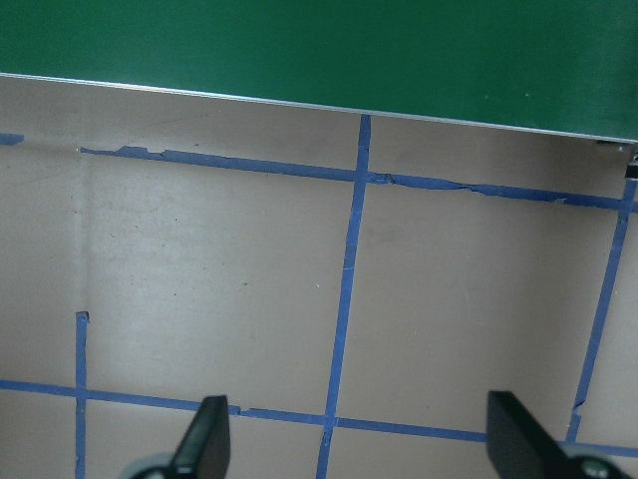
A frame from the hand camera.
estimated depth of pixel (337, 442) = 460 millimetres
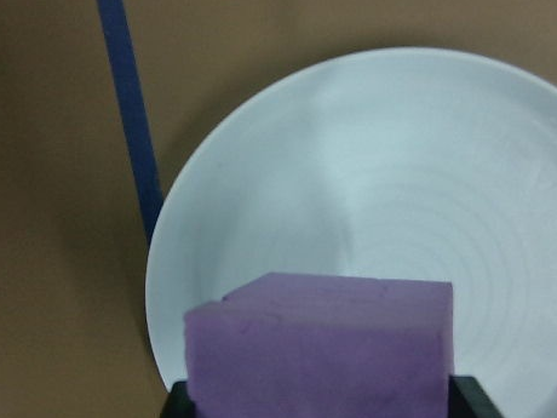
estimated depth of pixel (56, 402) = 254 millimetres
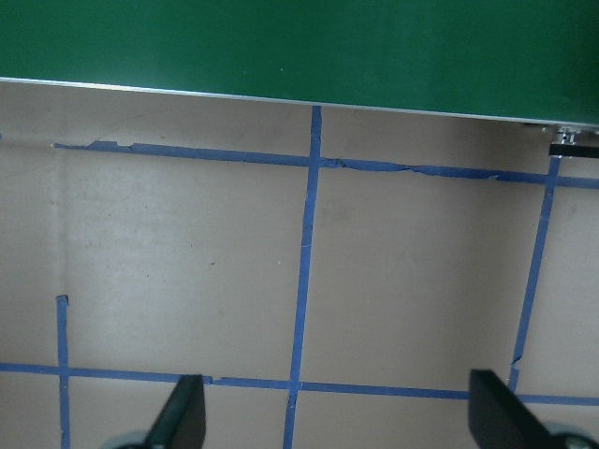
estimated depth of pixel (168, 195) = 429 millimetres
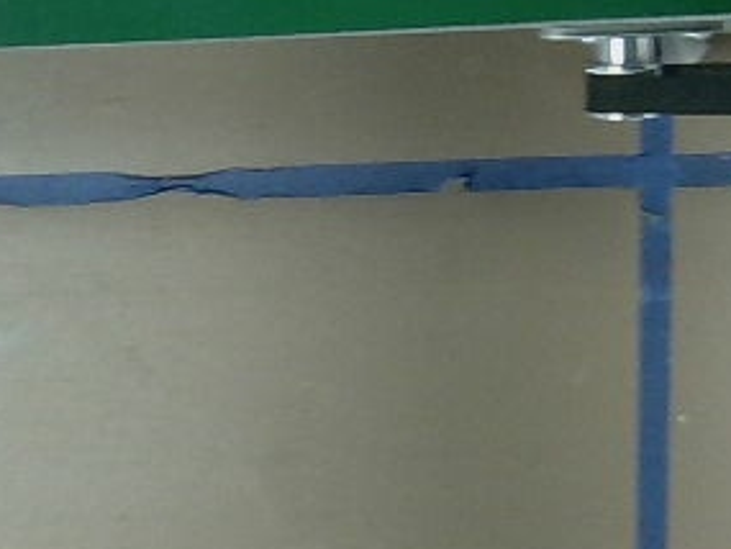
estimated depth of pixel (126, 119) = 360 millimetres
